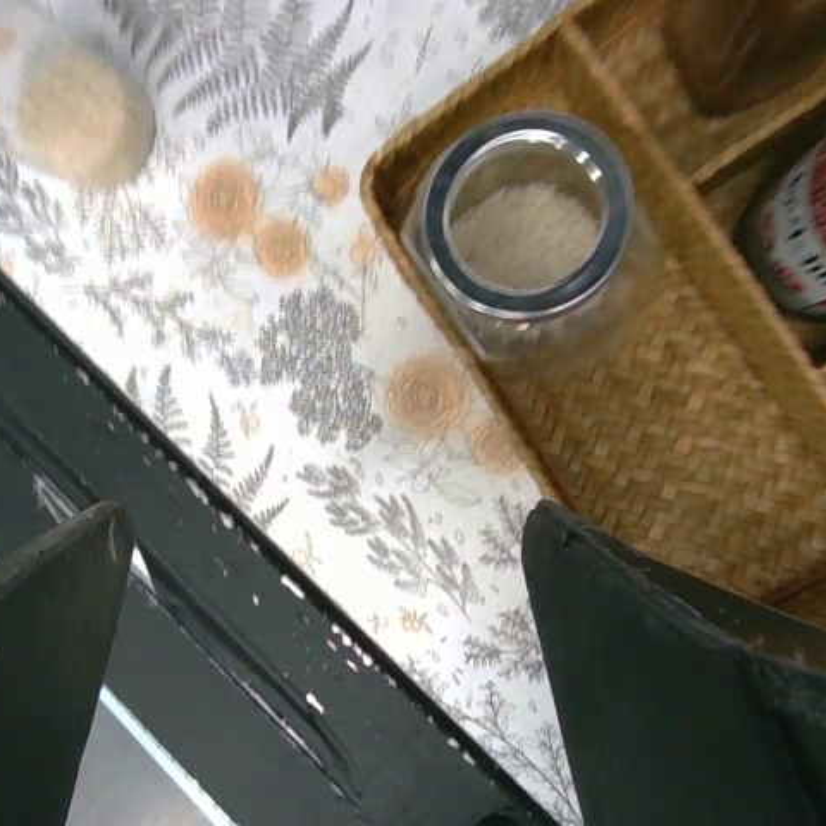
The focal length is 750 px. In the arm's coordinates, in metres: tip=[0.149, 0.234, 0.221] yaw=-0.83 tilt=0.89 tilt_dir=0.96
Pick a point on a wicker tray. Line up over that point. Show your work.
Wicker tray: pixel (758, 448)
Where the gripper would land: (449, 453)
Gap right in the image ≈ 0.134 m
Gap up in the image ≈ 0.002 m
Image right, in the arm's axes = (cos(yaw), sin(yaw)) = (cos(-0.83), sin(-0.83)) = (0.675, -0.738)
Image up, in the arm's axes = (-sin(yaw), cos(yaw)) = (0.738, 0.675)
Move = gap right × image right + gap up × image up = 0.134 × (0.675, -0.738) + 0.002 × (0.738, 0.675) = (0.092, -0.098) m
Goal = tip + move = (0.149, 0.234) + (0.092, -0.098) = (0.241, 0.136) m
Distance to move = √(0.092² + (-0.098)²) = 0.134 m
Lined up before moving (within 0.02 m)? 0.134 ≥ 0.02, so no
